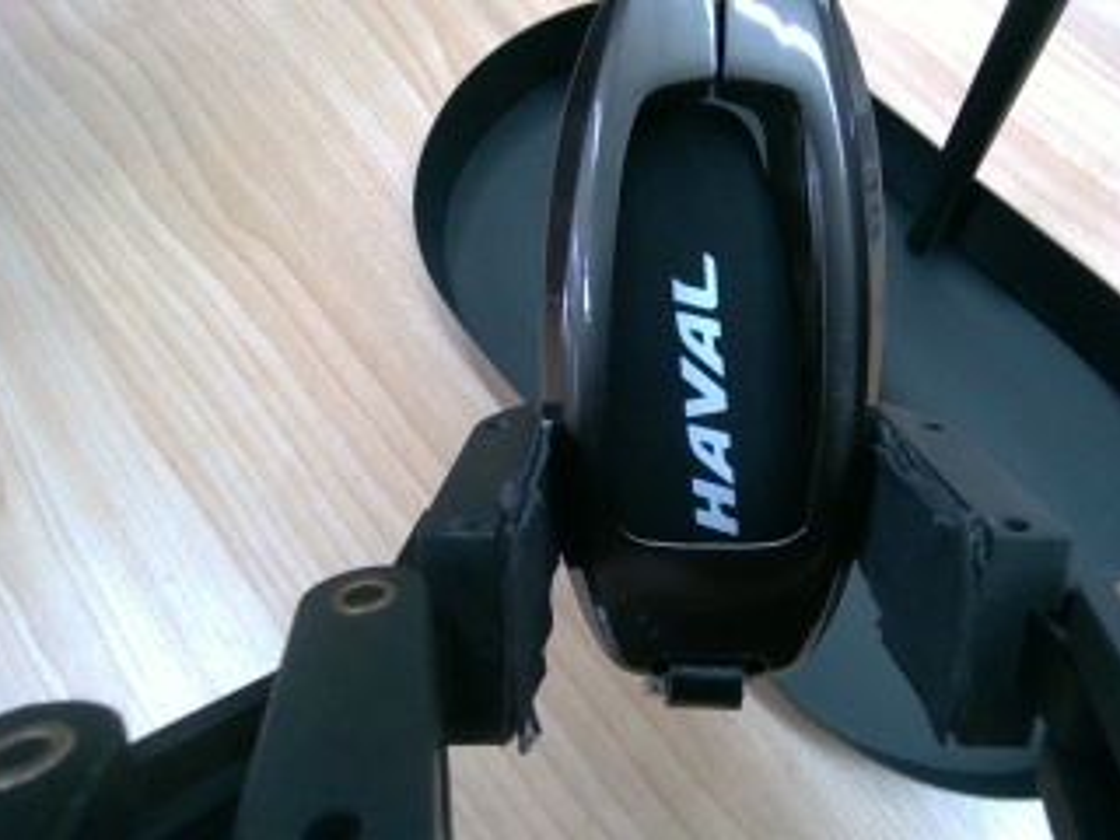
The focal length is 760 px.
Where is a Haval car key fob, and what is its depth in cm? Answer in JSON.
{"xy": [712, 250], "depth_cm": 8.9}
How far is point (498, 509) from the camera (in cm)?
7.5
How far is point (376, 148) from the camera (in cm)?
29.8
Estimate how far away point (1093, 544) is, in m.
0.232
